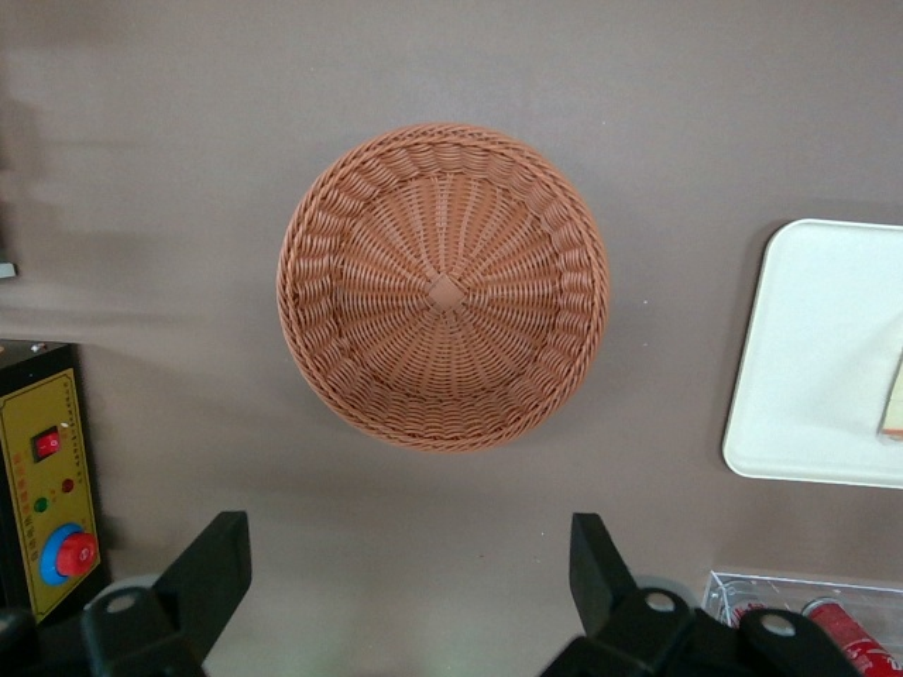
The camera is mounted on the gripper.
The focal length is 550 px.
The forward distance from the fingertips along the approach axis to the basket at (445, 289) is 37 cm.
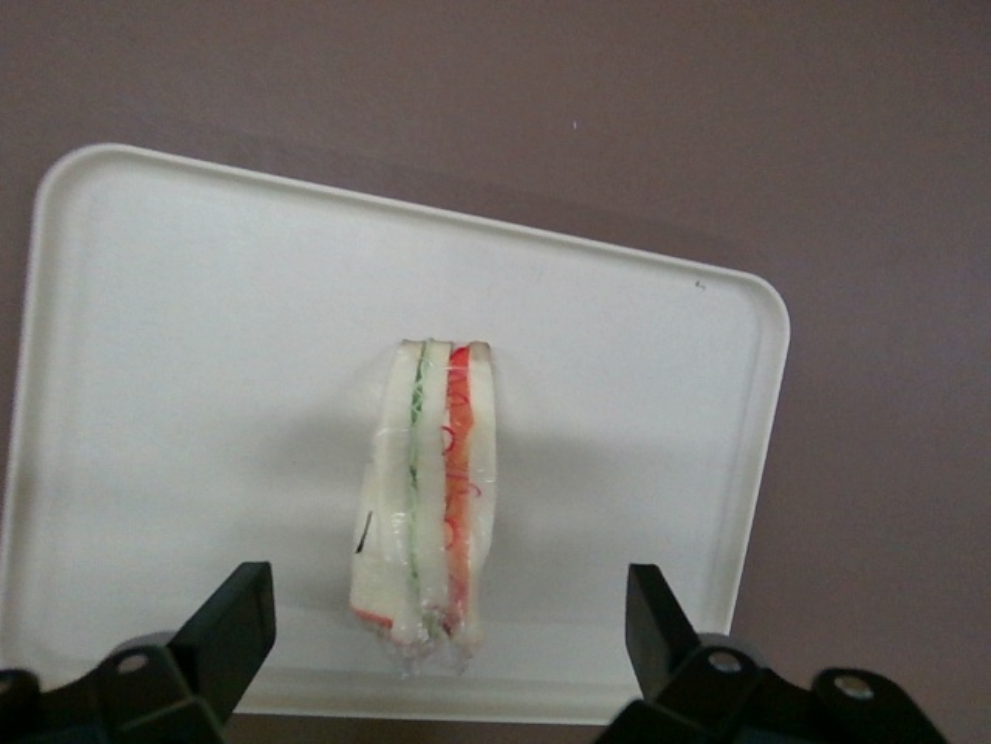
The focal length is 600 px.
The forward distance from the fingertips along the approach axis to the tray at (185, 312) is 13 cm.
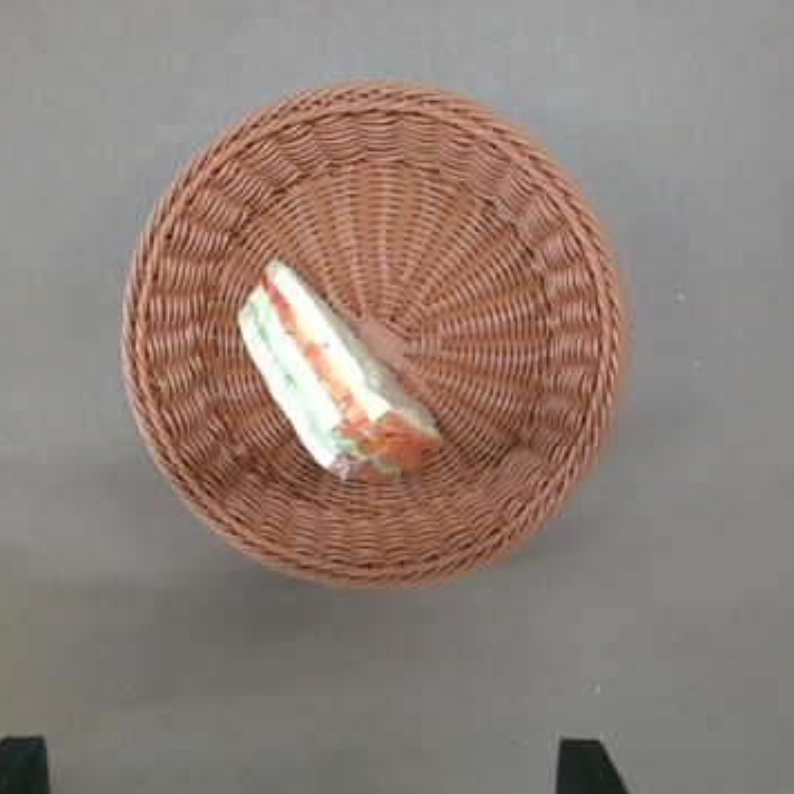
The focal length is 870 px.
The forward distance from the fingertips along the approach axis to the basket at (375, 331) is 39 cm.
